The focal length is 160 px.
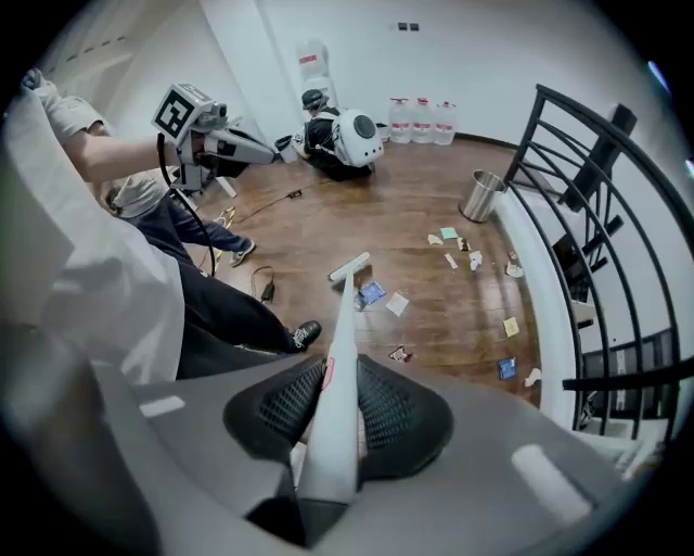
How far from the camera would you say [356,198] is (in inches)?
50.10

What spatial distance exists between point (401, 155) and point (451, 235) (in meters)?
1.151

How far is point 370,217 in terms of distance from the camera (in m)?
1.148

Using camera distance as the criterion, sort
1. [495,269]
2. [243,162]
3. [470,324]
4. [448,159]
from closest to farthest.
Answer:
[243,162], [470,324], [495,269], [448,159]

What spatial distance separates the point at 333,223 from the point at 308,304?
0.625m

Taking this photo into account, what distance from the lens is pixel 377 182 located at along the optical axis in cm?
132.4

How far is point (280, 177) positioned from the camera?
5.634ft

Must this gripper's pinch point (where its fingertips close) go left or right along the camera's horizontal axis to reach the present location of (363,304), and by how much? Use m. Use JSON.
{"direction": "right", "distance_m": 0.120}

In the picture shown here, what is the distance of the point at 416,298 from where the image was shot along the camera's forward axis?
0.834m

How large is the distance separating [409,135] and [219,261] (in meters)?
2.470

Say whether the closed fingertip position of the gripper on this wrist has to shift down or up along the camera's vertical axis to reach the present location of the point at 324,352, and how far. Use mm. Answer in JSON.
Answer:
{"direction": "down", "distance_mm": 357}

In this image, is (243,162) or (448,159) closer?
(243,162)

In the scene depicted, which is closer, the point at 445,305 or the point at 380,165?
the point at 445,305

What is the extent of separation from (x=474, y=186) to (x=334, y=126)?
1.058 meters

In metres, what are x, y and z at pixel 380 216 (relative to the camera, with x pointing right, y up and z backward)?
(0.269, 0.409, -1.136)

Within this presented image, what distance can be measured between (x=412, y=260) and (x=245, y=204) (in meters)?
1.794

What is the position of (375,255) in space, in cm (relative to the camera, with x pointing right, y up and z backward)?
(20.3, 10.8, -99.8)

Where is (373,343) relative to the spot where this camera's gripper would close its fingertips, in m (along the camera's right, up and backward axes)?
(0.160, -0.301, -0.668)

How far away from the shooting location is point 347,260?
1020 millimetres

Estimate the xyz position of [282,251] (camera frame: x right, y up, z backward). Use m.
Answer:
(-0.446, 0.160, -1.160)

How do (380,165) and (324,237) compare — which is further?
(380,165)

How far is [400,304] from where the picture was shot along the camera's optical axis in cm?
83.6

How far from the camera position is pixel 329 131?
1.024 meters

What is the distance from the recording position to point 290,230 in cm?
124.4

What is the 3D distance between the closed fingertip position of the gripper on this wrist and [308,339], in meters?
0.785

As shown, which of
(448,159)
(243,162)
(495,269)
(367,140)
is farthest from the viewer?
(448,159)

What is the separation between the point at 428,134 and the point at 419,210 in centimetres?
133.8
